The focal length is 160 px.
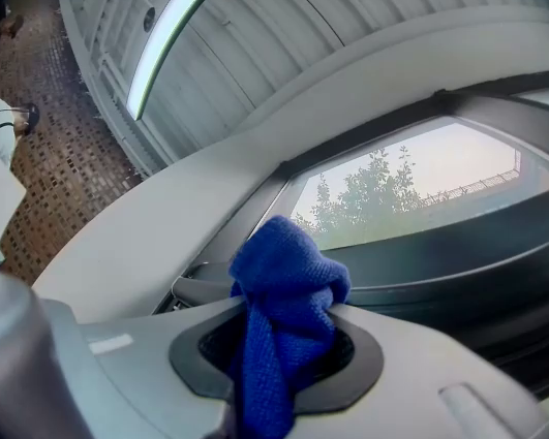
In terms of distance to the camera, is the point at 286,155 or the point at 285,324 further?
the point at 286,155

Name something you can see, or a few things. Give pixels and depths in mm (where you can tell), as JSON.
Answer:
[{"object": "dark frame bar", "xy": [486, 271]}, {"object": "cloth", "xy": [282, 313], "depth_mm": 77}]

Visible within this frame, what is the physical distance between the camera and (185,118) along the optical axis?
1280 millimetres

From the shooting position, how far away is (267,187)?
29.06 inches

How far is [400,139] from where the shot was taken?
56.1 cm

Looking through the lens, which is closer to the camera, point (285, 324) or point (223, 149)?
point (285, 324)

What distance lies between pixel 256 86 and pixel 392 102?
88.2 cm

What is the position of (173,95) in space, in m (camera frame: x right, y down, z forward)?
(-1.005, -1.223, 1.152)

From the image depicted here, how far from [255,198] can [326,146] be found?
0.493m

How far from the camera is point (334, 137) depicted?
2.460ft

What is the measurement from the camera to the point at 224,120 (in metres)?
1.179

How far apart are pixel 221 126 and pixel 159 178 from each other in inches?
42.33

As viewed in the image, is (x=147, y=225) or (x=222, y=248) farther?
(x=222, y=248)

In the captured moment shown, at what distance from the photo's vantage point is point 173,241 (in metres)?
0.407

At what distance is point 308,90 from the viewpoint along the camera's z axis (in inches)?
25.37

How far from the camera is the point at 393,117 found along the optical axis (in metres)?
0.551

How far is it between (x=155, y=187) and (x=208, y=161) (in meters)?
0.230

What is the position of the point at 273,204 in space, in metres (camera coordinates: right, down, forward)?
(-0.005, -0.073, 0.730)
